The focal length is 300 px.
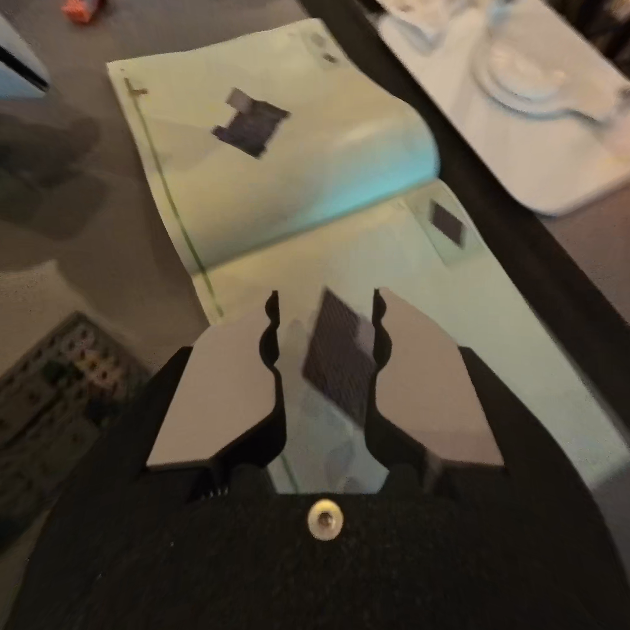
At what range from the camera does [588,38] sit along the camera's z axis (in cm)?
132.4

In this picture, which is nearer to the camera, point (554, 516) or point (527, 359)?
point (554, 516)

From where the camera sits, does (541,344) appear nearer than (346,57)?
Yes

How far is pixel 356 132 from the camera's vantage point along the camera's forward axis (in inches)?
7.43

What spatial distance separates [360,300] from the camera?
0.584ft

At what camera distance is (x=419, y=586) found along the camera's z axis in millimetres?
43

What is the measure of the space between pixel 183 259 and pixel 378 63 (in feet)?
0.748

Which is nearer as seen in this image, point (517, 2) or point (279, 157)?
point (279, 157)

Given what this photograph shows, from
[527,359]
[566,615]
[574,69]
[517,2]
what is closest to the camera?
[566,615]

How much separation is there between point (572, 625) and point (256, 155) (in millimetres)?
215

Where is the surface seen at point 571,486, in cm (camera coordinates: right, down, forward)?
(4.9, 3.3, 5.6)

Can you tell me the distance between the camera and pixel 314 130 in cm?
18.9

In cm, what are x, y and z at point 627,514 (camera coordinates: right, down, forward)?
(16.2, 10.2, 15.0)

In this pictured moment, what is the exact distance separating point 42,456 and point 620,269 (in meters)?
0.352

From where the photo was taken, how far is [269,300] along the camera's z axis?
11.8 cm

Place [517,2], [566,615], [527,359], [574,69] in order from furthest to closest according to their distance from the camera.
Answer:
[517,2], [574,69], [527,359], [566,615]

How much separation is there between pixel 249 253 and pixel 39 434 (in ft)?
0.459

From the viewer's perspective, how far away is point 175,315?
17.6 centimetres

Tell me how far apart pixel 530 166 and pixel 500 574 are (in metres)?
0.259

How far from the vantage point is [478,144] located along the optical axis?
21.5cm

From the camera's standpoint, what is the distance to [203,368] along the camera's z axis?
3.38 inches

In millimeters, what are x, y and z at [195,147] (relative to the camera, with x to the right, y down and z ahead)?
(-76, -108, 192)
